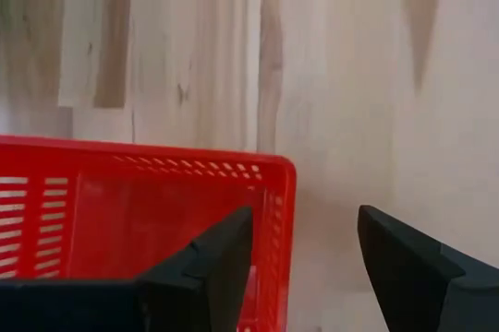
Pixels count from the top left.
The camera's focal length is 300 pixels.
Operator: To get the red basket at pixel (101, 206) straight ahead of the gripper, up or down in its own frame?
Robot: Down.
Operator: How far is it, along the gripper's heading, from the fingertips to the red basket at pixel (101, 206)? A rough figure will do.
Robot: About 8 cm.
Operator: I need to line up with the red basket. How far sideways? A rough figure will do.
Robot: 13 cm to the left.
